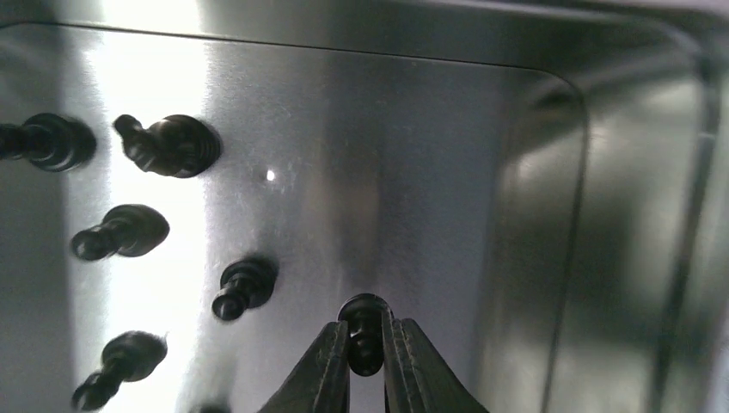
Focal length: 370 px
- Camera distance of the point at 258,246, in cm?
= 11.2
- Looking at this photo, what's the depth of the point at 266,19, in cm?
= 10.3
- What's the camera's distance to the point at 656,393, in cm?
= 13.2
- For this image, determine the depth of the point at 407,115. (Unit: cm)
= 11.0
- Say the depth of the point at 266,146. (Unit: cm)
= 10.8
